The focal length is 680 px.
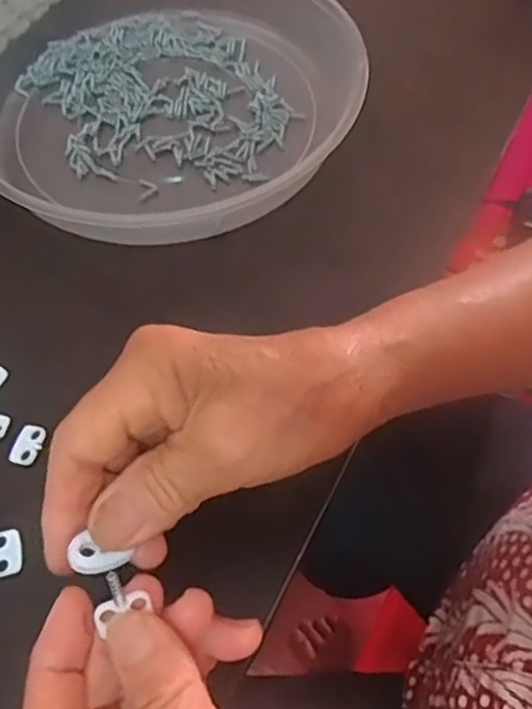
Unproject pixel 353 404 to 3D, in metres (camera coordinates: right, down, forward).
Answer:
(0.029, 0.017, 0.226)

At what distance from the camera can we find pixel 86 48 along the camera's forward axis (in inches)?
17.78

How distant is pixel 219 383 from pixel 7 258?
8.41 inches

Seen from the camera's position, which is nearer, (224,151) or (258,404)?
(258,404)

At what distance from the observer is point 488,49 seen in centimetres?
53.7

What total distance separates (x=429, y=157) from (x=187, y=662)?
30.3 centimetres

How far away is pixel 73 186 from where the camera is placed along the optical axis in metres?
0.39

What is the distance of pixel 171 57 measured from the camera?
0.45 m

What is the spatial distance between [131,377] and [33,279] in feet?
0.56

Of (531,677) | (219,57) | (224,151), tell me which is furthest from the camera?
(219,57)

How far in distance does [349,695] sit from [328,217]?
0.33 meters

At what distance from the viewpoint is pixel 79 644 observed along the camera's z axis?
21.5cm

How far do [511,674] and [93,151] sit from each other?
1.144 ft

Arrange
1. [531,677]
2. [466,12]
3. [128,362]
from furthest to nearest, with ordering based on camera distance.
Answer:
1. [466,12]
2. [531,677]
3. [128,362]

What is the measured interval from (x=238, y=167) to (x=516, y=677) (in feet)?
0.96

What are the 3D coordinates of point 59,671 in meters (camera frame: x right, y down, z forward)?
(-0.063, 0.096, 0.208)

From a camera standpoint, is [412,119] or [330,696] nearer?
[412,119]

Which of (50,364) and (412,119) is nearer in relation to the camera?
(50,364)

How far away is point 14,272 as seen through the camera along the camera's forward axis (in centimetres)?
36.9

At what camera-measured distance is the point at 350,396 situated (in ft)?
0.74

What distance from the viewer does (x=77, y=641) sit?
0.706 ft

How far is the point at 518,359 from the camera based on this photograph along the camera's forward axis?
27.4cm

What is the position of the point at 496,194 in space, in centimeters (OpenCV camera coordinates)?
(36.6, -25.5, 108.0)
